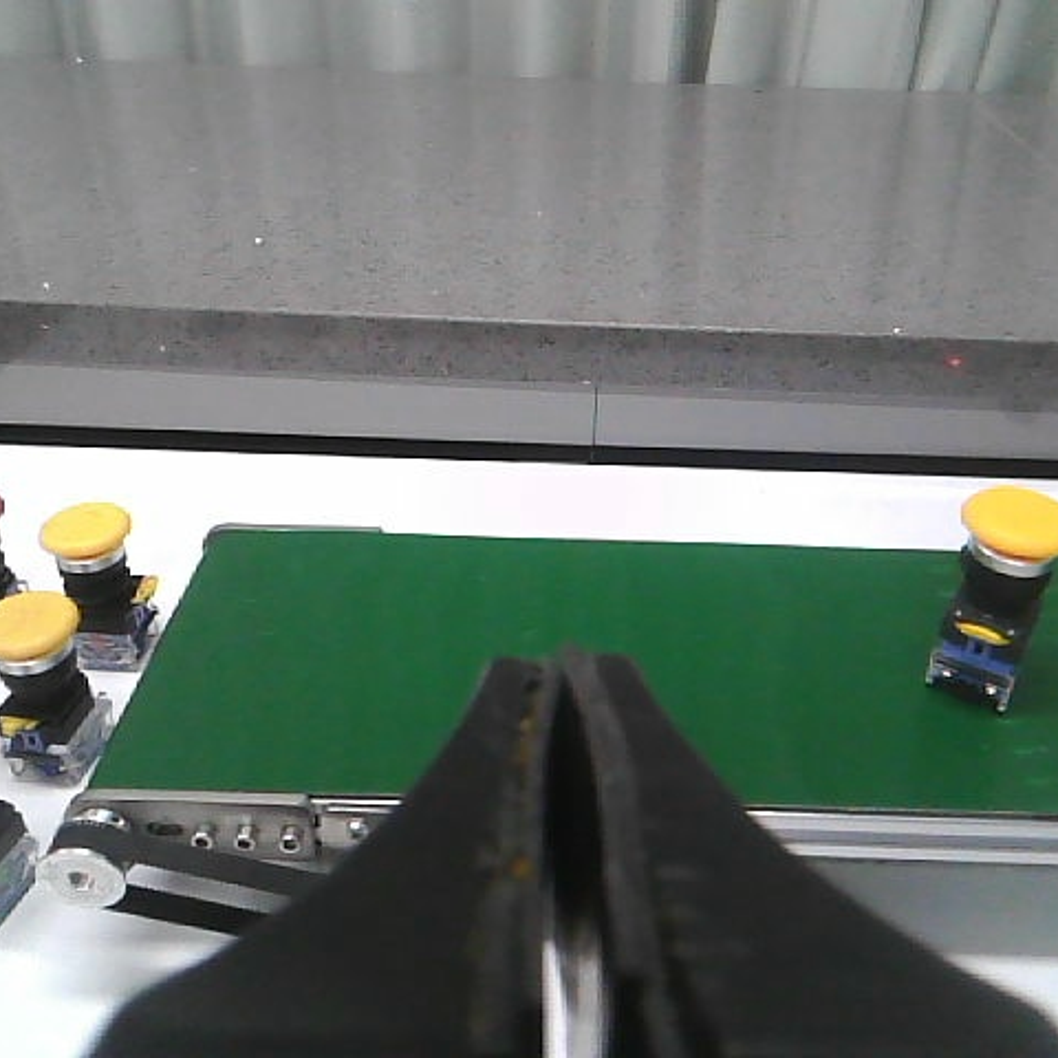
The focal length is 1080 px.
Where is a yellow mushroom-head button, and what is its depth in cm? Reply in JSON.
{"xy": [87, 530], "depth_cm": 47.7}
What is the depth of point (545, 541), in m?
0.484
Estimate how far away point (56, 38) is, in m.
1.149
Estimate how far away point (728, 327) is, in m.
0.619
